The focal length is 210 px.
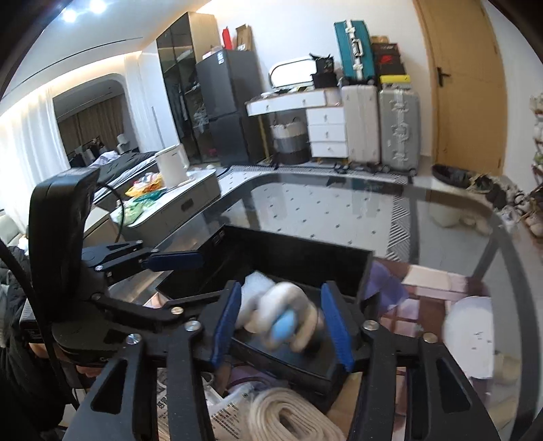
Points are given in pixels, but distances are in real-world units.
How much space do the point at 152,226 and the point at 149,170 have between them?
3.454ft

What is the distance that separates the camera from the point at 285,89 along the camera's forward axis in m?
1.673

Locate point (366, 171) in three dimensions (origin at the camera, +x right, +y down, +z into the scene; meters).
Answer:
(0.741, -0.563, 1.671)

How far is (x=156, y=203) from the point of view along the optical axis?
886mm

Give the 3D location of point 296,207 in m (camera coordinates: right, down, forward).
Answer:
(0.030, -0.057, 0.421)

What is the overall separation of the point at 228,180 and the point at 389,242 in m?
1.914

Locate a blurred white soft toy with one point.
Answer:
(285, 315)

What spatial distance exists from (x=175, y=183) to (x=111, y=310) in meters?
1.105

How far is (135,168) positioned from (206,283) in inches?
74.31

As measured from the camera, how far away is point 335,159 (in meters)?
1.852

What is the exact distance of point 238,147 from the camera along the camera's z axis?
218.8 cm

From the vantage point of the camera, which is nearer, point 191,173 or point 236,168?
point 191,173

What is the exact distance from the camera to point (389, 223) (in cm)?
33.7

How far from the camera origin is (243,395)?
133 millimetres

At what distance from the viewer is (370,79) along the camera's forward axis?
1.220 meters

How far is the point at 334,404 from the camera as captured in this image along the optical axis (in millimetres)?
128

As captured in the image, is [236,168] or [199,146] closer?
[236,168]

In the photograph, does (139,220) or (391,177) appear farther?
(391,177)

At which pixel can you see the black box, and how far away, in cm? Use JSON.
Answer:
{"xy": [299, 258], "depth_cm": 20.6}
